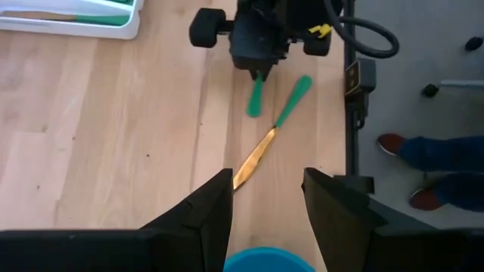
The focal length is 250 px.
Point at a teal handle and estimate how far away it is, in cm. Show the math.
Position in the image: (305, 82)
Edge pixels: (276, 120), (309, 77)
Size in the image = √((309 - 276)² + (120 - 77)²) = 54 px
Real size ≈ 9.2 cm
Depth = focal length × real size / size in the image = 250 × 9.2 / 54 = 42.6 cm
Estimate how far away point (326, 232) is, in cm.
8.1
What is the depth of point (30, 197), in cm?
35.3
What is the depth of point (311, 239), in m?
0.35
